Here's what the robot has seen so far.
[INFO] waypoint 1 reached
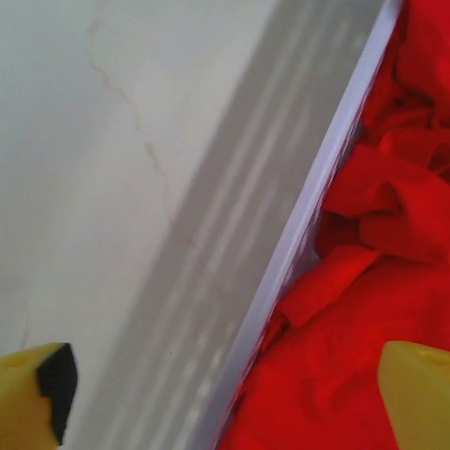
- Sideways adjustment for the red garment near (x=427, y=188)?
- The side-to-side move that centers the gripper on the red garment near (x=427, y=188) is 7.0 centimetres right.
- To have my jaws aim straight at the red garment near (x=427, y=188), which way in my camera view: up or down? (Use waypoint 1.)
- Aiming the end effector at the red garment near (x=427, y=188) requires, in the camera image, a move up.
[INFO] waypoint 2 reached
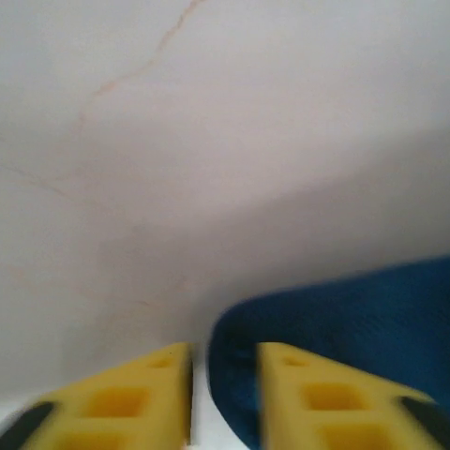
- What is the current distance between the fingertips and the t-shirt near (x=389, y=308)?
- Distance from the claw tips to the t-shirt near (x=389, y=308) is estimated at 6.8 centimetres.
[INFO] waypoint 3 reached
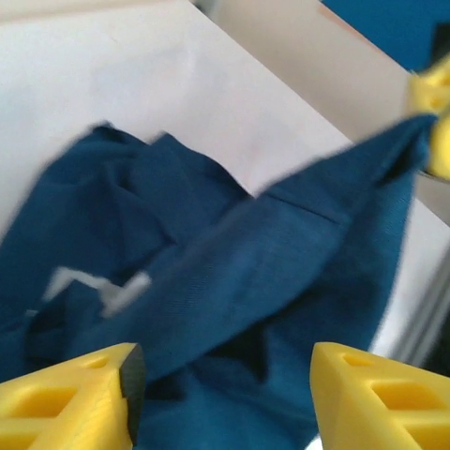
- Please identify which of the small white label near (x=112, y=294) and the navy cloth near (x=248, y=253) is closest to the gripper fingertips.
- The fingertips lie closer to one of the small white label near (x=112, y=294) and the navy cloth near (x=248, y=253): the navy cloth.
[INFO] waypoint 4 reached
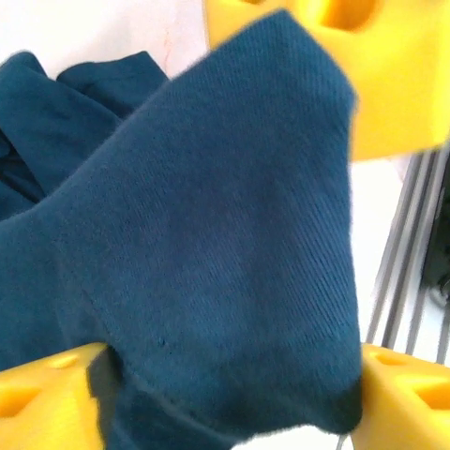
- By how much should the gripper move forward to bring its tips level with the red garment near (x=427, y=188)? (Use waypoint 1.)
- Depth-wise, along the approach, the red garment near (x=427, y=188) lies in front of the fingers by 5.2 centimetres.
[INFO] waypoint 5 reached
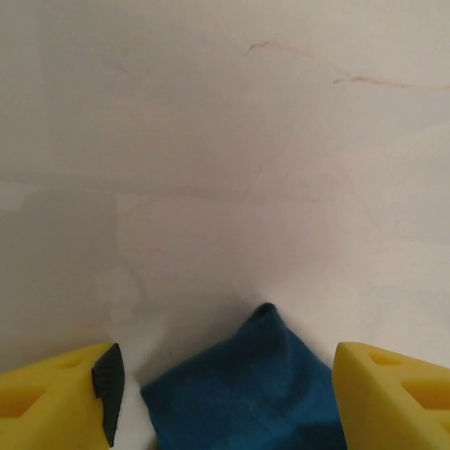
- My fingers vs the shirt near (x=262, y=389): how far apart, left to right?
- The off-center distance of the shirt near (x=262, y=389) from the gripper centerline is 1.0 centimetres right.
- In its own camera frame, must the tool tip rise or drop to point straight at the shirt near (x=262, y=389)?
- For the fingers to point right at the shirt near (x=262, y=389), the wrist-cam view says move down.
